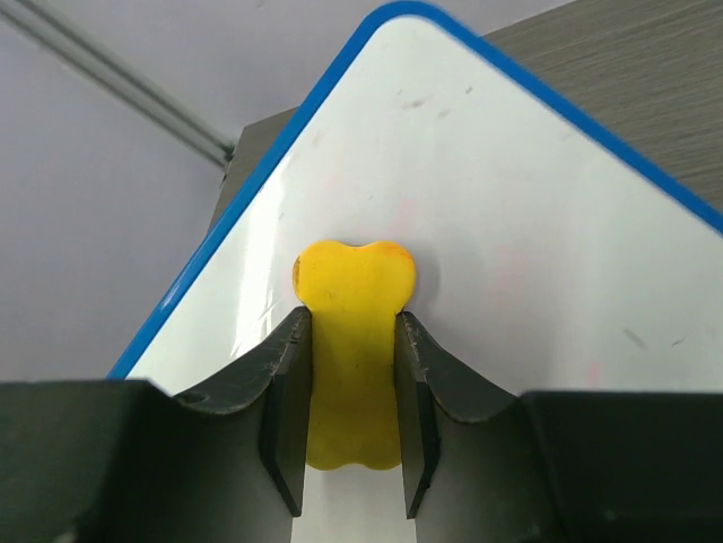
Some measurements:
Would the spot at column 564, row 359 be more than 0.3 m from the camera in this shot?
no
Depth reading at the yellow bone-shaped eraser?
Roughly 0.133 m.
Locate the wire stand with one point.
This photo doesn't show any wire stand.
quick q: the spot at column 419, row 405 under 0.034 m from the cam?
no
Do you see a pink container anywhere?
no
